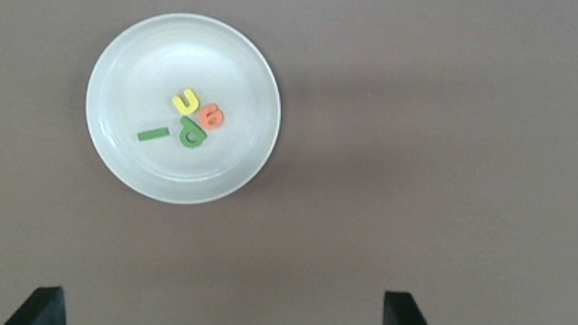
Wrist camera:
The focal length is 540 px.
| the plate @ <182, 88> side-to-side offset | Left 7.2 cm. |
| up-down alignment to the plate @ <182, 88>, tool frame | Up 3.0 cm. |
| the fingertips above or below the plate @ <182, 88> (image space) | Below. |
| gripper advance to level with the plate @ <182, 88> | 41.1 cm. |
